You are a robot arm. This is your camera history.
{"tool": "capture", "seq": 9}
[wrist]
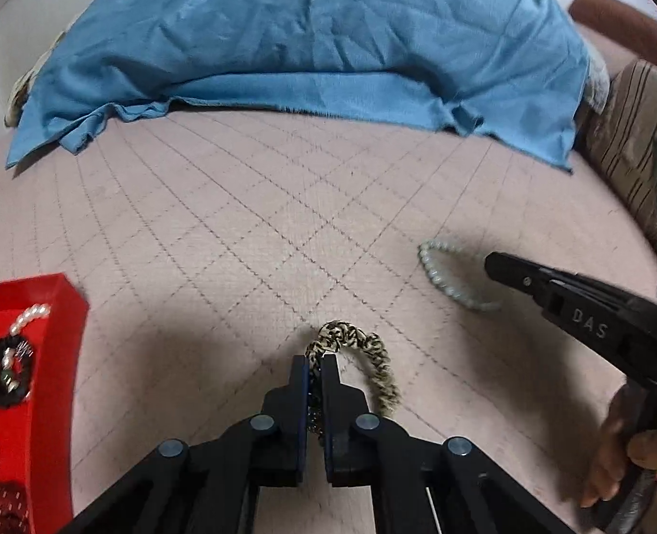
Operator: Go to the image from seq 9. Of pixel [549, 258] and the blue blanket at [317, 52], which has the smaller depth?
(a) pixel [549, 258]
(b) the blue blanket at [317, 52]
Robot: (a) pixel [549, 258]
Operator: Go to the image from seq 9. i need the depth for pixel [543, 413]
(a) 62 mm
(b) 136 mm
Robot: (b) 136 mm
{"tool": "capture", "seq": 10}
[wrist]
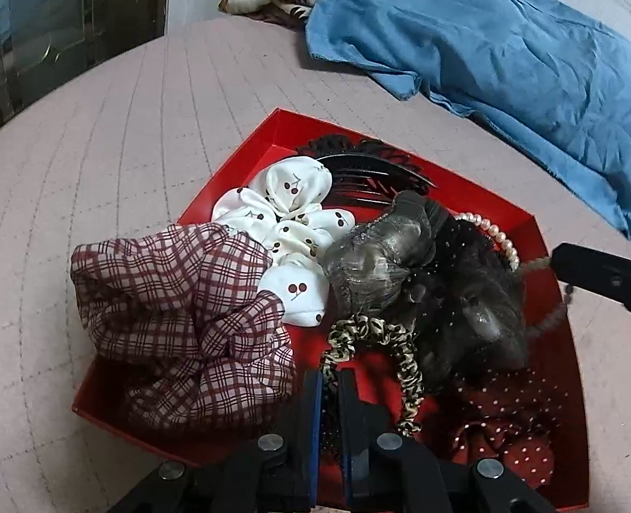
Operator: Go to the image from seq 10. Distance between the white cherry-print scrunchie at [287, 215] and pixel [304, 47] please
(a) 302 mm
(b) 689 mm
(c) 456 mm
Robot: (c) 456 mm
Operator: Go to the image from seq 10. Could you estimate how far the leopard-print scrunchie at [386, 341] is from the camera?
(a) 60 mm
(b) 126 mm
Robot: (b) 126 mm
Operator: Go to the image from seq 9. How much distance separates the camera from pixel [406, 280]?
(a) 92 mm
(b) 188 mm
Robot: (b) 188 mm
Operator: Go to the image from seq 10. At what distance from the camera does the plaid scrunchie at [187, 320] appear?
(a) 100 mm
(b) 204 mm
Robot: (a) 100 mm
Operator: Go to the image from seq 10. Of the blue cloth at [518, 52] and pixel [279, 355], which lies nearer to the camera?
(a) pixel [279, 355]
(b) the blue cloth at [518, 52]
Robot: (a) pixel [279, 355]
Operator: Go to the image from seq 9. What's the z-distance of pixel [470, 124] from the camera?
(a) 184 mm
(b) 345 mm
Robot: (b) 345 mm
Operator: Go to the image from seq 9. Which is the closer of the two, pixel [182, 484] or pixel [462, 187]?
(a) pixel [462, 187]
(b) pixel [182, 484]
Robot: (b) pixel [182, 484]
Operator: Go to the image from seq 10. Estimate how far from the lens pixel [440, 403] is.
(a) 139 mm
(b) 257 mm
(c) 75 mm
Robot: (a) 139 mm
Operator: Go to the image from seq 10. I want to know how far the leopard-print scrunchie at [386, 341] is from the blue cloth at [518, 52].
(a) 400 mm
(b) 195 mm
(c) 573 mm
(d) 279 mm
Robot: (c) 573 mm
